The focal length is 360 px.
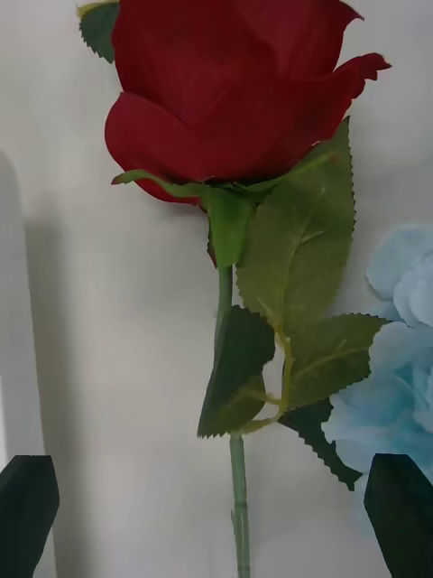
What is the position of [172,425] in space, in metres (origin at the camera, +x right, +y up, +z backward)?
(-0.021, -0.068, -0.174)

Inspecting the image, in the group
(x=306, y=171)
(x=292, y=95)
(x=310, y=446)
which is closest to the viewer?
(x=292, y=95)

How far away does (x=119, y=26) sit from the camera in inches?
3.95

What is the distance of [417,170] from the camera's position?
6.20 inches

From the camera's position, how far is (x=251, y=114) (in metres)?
0.098

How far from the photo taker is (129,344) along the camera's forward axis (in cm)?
17.4

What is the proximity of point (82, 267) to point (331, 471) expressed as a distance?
0.511 feet

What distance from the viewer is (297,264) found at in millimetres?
127

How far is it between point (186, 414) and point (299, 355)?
0.256ft

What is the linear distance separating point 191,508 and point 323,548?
0.221 ft

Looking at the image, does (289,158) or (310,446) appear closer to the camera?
(289,158)

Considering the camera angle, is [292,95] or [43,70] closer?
[292,95]

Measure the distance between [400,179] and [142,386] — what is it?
0.509ft

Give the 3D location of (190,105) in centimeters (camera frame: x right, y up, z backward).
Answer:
(-0.7, 5.3, -10.2)

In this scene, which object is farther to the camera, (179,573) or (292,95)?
(179,573)

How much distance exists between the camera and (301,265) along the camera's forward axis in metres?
0.128

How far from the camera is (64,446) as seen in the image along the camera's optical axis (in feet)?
0.591

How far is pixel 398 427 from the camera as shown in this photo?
119 millimetres

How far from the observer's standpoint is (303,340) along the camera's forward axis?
12.2 cm

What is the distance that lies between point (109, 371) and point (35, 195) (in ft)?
0.310

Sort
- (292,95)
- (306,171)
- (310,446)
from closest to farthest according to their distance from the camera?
(292,95) < (306,171) < (310,446)

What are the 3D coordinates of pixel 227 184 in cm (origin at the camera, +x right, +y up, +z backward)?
(0.4, 3.5, -11.9)

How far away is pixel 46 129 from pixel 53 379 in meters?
0.124
